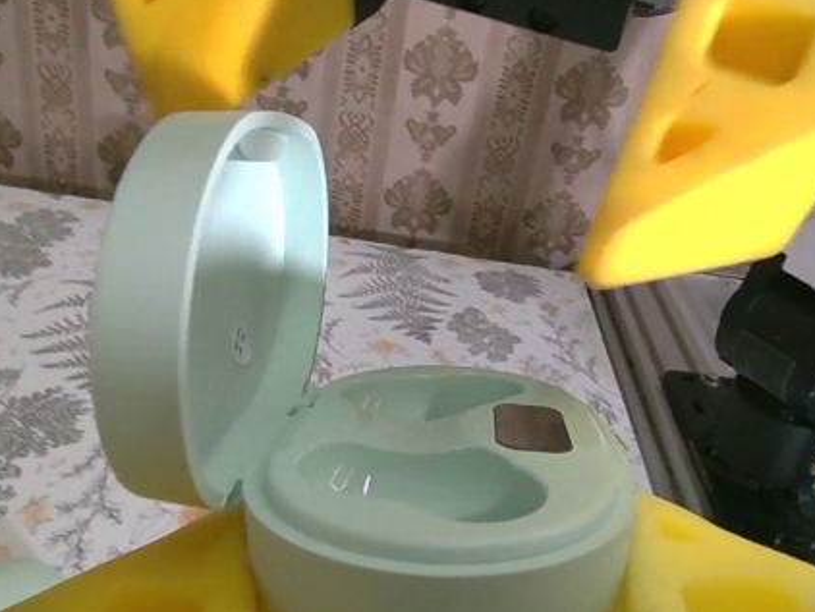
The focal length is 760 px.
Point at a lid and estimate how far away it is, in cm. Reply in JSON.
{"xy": [182, 363], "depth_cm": 6.4}
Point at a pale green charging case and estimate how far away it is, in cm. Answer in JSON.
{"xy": [406, 497], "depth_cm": 7.2}
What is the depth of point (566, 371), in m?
0.572
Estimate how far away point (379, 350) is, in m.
0.557
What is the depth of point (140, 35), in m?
0.096
